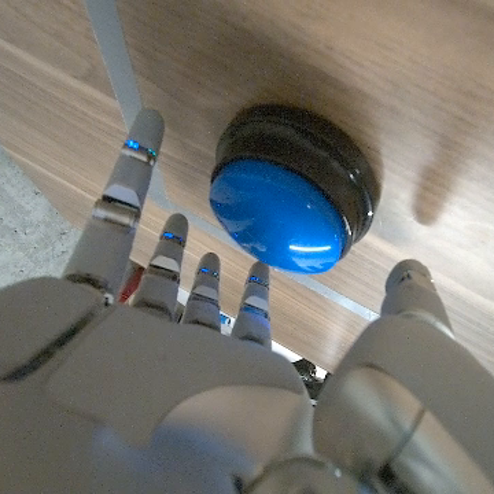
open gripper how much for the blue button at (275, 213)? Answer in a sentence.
The true width of the blue button at (275, 213) is 7 cm.
